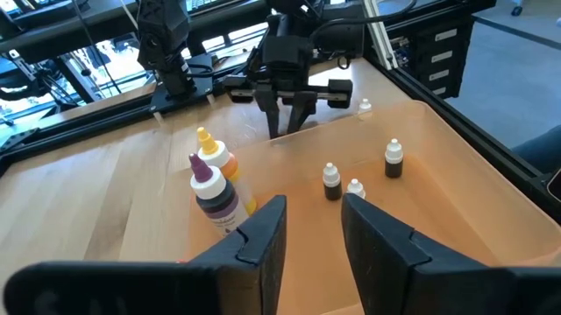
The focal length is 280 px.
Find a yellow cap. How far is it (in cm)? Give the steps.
Position in the image: (209, 144)
Edge pixels: (202, 127), (212, 153)
Span in pixels = sqrt((212 - 202)^2 + (153 - 127)^2) = 28 px
True span ≈ 2.5 cm
Depth = focal length * true span / span in pixels = 280 * 2.5 / 28 = 25.0 cm
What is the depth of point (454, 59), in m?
0.594
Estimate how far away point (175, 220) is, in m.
0.346
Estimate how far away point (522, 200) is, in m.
0.200
